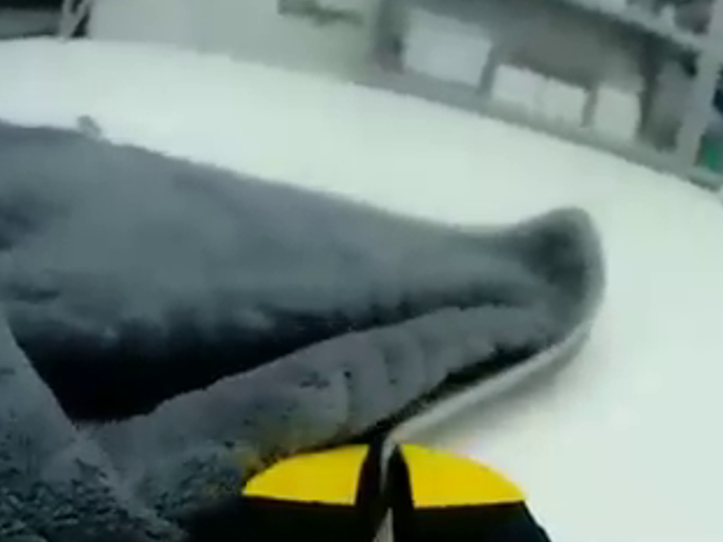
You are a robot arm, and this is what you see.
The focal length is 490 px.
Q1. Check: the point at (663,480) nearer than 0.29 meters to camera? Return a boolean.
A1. true

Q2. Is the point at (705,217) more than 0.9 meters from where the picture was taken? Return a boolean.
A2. false

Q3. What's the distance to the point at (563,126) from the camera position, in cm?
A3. 209.0 centimeters or so.

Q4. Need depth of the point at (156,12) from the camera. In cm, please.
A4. 234.3 centimeters, roughly.

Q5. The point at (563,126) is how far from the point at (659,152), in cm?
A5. Somewhere around 47.2 centimeters.

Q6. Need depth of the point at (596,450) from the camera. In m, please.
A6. It's 0.171 meters away.

